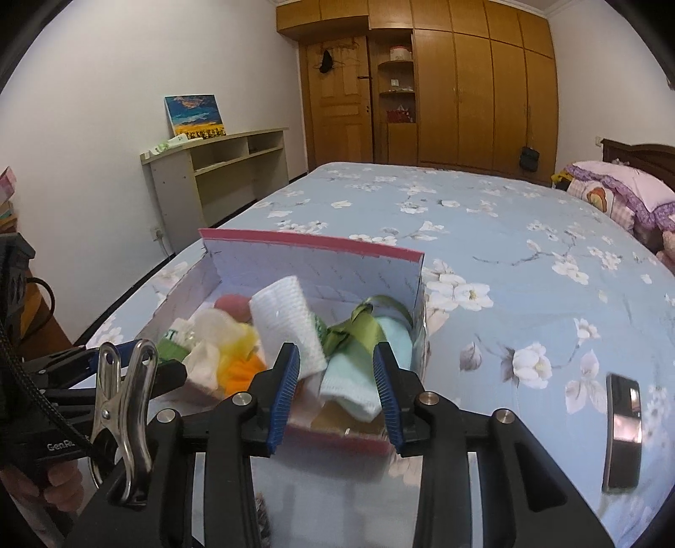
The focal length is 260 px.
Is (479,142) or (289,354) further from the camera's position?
(479,142)

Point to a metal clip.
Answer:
(122, 404)

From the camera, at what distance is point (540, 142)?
5.944 ft

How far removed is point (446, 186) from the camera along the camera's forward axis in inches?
33.32

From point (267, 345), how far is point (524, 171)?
9.951 ft

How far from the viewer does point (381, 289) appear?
0.912 feet

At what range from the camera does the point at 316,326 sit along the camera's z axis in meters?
0.220

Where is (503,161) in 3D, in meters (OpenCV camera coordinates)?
(1.731, -1.278, 2.100)

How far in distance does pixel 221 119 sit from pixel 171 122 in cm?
56.9

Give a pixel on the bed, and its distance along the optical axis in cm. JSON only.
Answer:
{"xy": [527, 261], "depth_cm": 40.0}

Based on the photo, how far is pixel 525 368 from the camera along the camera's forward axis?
206 millimetres

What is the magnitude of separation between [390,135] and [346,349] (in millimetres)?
2913

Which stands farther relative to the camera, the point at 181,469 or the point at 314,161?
the point at 314,161

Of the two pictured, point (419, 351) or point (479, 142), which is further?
point (479, 142)

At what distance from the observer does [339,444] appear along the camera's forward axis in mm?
170

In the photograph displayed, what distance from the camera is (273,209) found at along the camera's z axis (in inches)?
26.22

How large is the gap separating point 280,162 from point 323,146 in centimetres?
141.8

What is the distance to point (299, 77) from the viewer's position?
2.558 meters

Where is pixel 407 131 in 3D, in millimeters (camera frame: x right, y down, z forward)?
(747, -1636, 2388)
